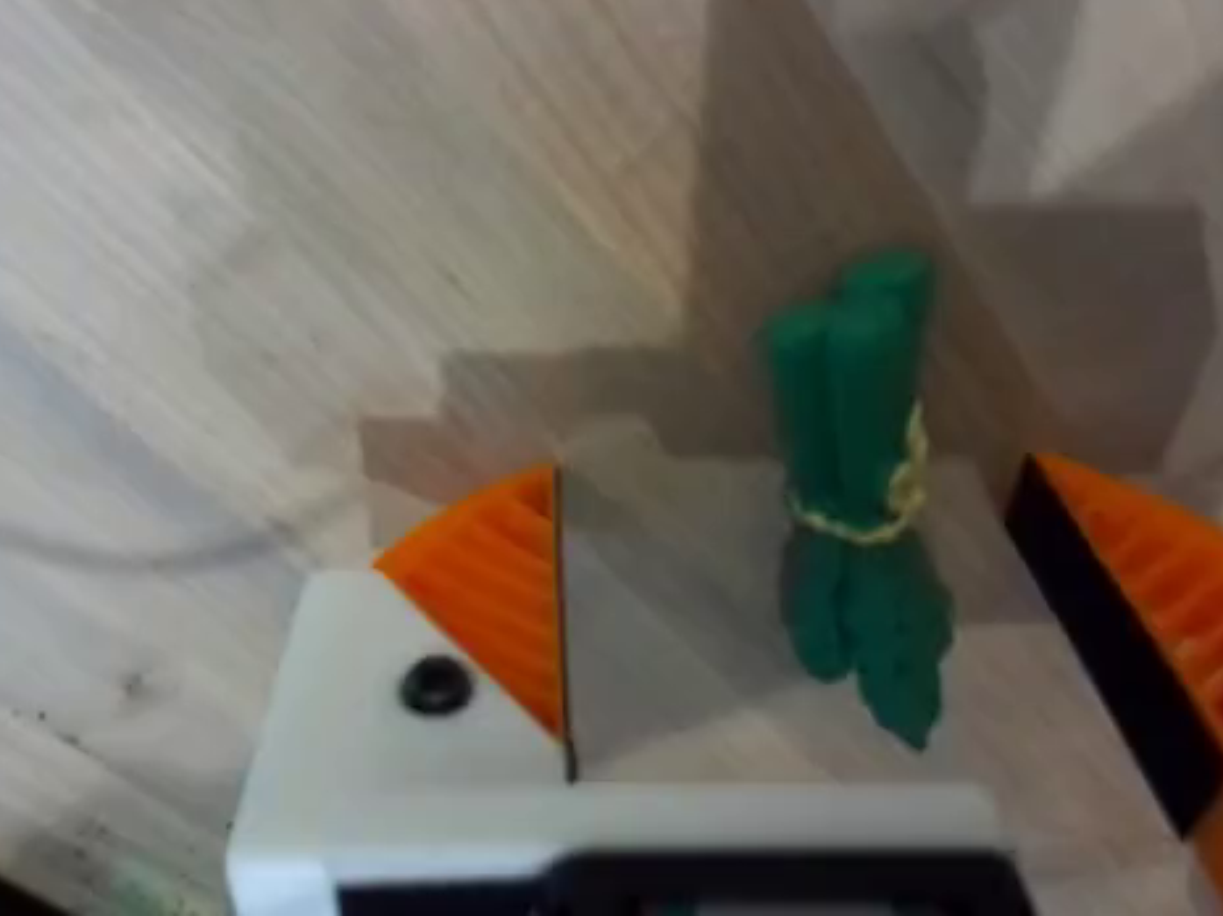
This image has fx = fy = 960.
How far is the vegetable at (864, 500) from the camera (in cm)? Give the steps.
Physical size ≈ 2.5 cm
Endpoints: (789, 505), (925, 497)
Size in the image = √((925 − 789)² + (505 − 497)²) = 136 px
Distance from the camera = focal length × physical size ÷ size in the image = 960 × 2.5 ÷ 136 = 17.6 cm
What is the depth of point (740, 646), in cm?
22.3
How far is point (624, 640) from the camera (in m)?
0.221
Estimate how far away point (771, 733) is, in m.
0.238
